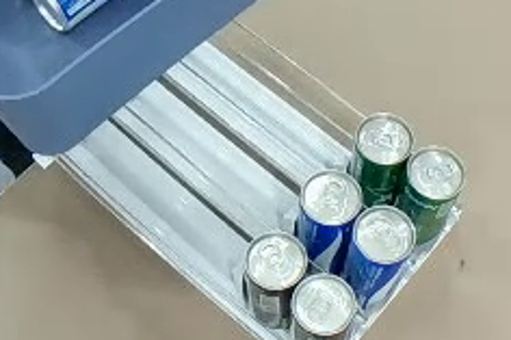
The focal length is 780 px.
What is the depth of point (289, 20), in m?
0.907
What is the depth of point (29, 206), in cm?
75.6
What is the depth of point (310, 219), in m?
0.641
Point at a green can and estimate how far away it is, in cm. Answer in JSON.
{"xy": [434, 178], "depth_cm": 66.4}
